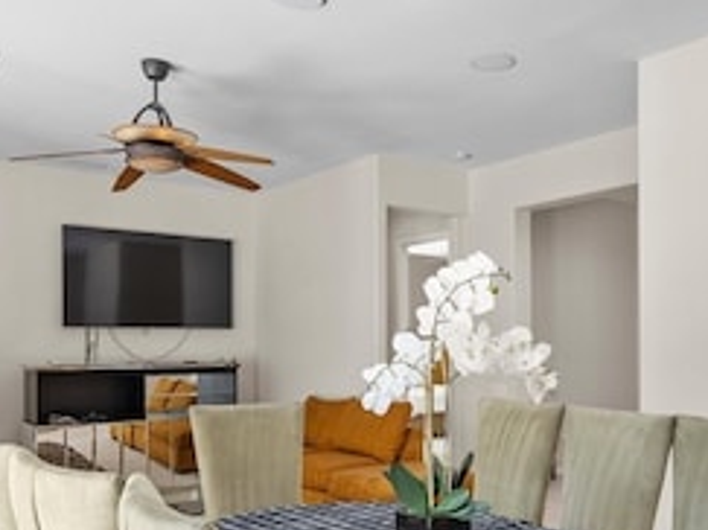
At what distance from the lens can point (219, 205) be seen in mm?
7216

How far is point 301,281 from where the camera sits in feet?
21.8

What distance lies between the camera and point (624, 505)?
2.18m

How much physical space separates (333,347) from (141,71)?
105 inches

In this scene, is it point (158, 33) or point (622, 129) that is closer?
point (158, 33)

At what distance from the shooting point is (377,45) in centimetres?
379

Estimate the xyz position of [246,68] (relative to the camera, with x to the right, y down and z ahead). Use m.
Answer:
(-0.50, -0.97, 4.15)

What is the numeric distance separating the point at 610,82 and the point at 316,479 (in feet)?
9.36

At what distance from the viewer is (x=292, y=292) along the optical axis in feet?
22.2

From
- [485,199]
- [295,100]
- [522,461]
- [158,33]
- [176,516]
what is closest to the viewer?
[176,516]

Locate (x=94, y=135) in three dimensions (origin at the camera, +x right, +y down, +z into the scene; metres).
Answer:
(-1.64, -0.82, 5.53)

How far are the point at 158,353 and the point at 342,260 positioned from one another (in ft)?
6.19

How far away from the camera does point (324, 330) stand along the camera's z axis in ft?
20.7

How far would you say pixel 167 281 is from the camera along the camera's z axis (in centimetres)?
685

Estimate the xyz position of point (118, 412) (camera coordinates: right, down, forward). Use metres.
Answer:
(-1.83, 1.20, 6.49)

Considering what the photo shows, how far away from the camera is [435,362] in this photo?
1856mm

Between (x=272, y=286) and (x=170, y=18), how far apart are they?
146 inches

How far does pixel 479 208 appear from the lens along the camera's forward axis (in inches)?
244

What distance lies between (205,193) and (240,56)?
327 cm

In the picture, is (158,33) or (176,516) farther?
(158,33)

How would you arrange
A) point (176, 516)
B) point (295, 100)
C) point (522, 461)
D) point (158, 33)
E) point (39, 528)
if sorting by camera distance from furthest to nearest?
point (295, 100) > point (158, 33) > point (522, 461) > point (39, 528) > point (176, 516)

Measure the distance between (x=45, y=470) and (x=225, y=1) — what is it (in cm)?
250

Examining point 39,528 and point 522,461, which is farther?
point 522,461
